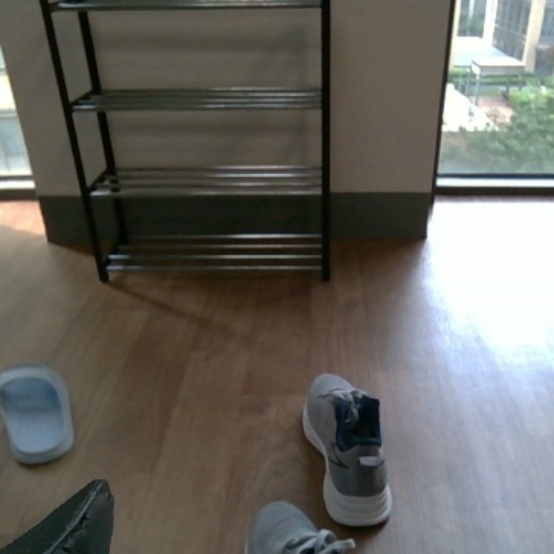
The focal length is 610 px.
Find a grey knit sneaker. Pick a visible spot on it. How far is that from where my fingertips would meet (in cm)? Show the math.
Where the fingertips would meet: at (363, 502), depth ≈ 10.0 cm
Grey knit sneaker: at (341, 415), depth ≈ 69.3 cm
Forward = object depth − fingertip depth = 69.3 − 10.0 = 59.3 cm
Right of the fingertips ≈ 2.0 cm
Down from the fingertips ≈ 3.4 cm
Straight-line distance = √(forward² + right² + down²) = √(59.3² + 2.0² + 3.4²) = 59.4 cm
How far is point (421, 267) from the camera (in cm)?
131.7
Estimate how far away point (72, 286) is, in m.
1.274
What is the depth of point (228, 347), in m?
1.061
